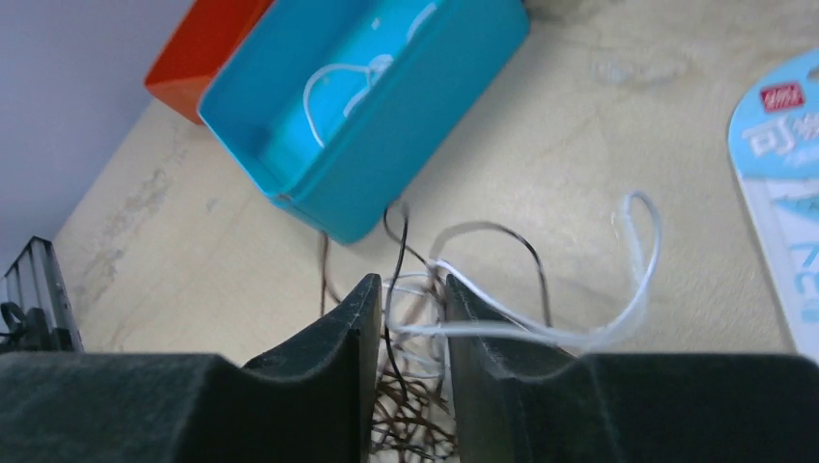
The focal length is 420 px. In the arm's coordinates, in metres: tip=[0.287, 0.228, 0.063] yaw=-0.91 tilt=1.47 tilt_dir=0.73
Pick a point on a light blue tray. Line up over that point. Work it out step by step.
Light blue tray: at (434, 47)
Where the gripper would land: (478, 325)
Offset right in the picture ≈ 0.011 m (measured parallel to the ground, though from here the point appears left of the landing spot)
Offset up in the picture ≈ 0.130 m
Picture right, in the arm's axes = (cos(yaw), sin(yaw)) = (cos(-0.91), sin(-0.91)) = (0.614, -0.790)
Picture up, in the arm's axes = (-sin(yaw), cos(yaw)) = (0.790, 0.614)
Move = offset right · picture right + offset up · picture up = 0.011 · (0.614, -0.790) + 0.130 · (0.790, 0.614) = (0.109, 0.071) m
New position = tip + move = (0.287, 0.228) + (0.109, 0.071) = (0.396, 0.299) m
Length of the move = √(0.109² + 0.071²) = 0.130 m
Already lined up (within 0.02 m)? 0.130 ≥ 0.02, so no
